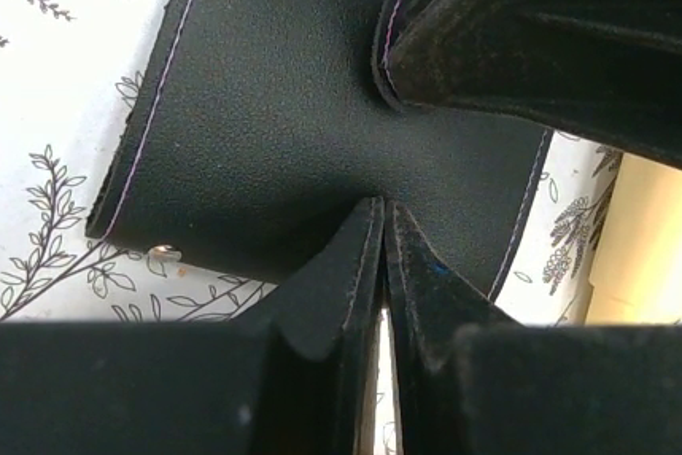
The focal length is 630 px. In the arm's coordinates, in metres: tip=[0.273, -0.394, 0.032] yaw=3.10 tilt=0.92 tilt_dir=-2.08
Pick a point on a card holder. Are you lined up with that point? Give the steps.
Card holder: pixel (263, 126)
Where the gripper would land if lowered straight down: (352, 203)
Offset right in the image: about -0.028 m
Offset up in the image: about 0.022 m
Image right, in the arm's axes = (cos(yaw), sin(yaw)) = (cos(3.10), sin(3.10)) = (-0.999, 0.042)
Image up, in the arm's axes = (-sin(yaw), cos(yaw)) = (-0.042, -0.999)
Move = offset right * image right + offset up * image up = -0.028 * (-0.999, 0.042) + 0.022 * (-0.042, -0.999) = (0.027, -0.023) m
Target = tip + move = (0.273, -0.394) + (0.027, -0.023) = (0.300, -0.417) m
Distance to move = sqrt(0.027^2 + (-0.023)^2) = 0.035 m
Lined up (within 0.02 m)? 0.035 >= 0.02, so no
